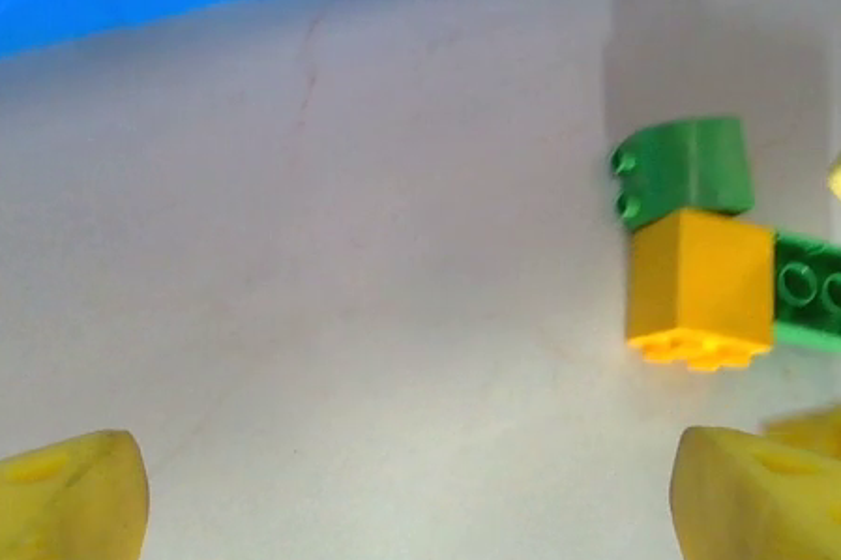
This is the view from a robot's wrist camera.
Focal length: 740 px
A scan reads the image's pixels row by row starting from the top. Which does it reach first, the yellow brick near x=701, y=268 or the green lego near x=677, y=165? the green lego
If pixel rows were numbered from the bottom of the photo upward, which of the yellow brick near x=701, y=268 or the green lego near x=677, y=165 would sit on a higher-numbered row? the green lego
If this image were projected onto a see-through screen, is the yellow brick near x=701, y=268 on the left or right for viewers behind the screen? left
